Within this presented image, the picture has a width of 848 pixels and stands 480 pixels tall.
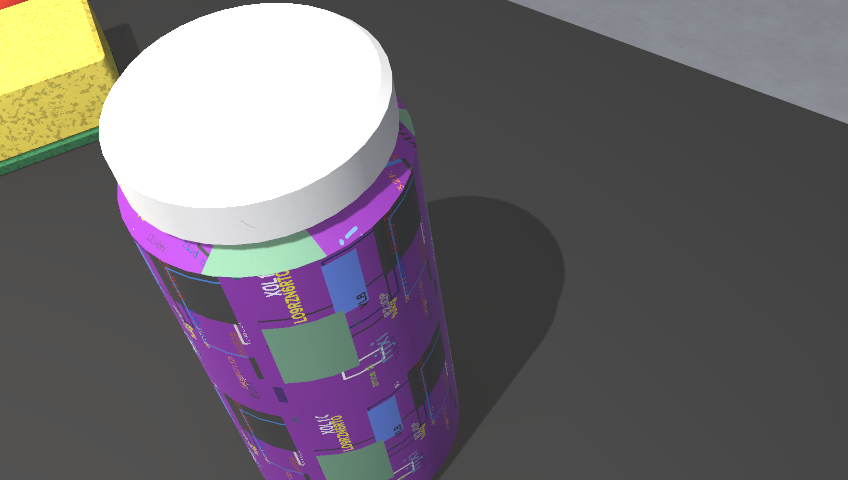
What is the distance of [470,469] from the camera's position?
0.289 m

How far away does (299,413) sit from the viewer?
231 mm

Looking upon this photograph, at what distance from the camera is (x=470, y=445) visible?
0.965 feet

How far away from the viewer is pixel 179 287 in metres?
0.199

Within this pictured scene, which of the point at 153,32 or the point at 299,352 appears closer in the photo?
the point at 299,352

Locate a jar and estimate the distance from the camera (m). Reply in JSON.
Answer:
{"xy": [291, 237], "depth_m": 0.188}

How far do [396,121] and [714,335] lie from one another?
0.161m

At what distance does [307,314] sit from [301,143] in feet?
0.128

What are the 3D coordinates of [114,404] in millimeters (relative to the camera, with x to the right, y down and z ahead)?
(-105, 56, 319)

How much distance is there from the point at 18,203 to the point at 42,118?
0.036 meters

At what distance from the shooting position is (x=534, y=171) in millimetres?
365

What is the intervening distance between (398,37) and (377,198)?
0.809ft

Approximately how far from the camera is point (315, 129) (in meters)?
0.184

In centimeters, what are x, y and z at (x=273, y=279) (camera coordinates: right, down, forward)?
(-3.0, 0.8, 19.0)

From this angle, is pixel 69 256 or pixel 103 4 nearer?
pixel 69 256

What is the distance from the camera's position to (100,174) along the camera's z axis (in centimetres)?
39.1

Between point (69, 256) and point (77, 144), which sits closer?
point (69, 256)

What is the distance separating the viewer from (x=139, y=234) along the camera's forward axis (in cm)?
19.8
